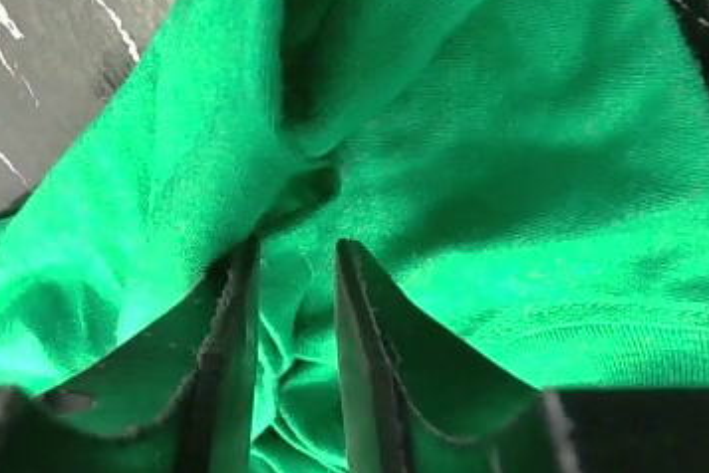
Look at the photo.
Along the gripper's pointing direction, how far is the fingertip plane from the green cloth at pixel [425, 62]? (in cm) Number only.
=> 1.1
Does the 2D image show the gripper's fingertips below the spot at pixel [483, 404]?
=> no
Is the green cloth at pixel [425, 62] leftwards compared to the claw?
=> no
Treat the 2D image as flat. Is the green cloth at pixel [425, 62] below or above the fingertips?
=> above
